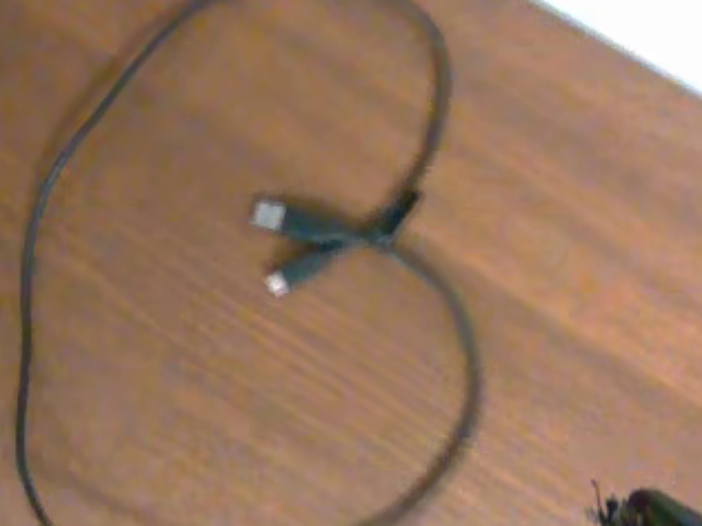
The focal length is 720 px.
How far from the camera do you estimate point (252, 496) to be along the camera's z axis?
1.089 ft

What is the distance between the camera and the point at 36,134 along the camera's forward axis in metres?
0.348

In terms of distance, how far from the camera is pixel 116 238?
1.131 feet

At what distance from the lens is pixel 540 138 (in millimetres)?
384

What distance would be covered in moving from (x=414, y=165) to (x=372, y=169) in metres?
0.022

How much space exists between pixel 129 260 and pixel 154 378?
0.191ft

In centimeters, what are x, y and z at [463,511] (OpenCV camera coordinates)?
(5.2, 11.7, 34.4)

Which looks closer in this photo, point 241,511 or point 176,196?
point 241,511

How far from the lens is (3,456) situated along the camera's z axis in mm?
319

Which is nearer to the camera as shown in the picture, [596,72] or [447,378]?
[447,378]

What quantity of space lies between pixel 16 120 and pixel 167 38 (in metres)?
0.087

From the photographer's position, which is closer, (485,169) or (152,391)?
(152,391)

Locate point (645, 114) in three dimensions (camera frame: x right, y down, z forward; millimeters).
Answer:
(154, -78, 394)

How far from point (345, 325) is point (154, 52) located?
0.560ft

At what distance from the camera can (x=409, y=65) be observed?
1.253 feet

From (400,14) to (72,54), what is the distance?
17.3cm

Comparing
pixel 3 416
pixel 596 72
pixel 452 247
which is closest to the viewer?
pixel 3 416

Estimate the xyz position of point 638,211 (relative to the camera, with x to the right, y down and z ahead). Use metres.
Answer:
(0.146, -0.026, 0.384)

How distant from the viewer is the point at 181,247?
0.348 metres

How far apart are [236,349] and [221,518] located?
7.8 cm

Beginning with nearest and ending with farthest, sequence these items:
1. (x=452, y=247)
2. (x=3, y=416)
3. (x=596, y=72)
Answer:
(x=3, y=416)
(x=452, y=247)
(x=596, y=72)

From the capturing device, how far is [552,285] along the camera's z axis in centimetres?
37.0

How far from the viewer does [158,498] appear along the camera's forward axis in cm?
32.6
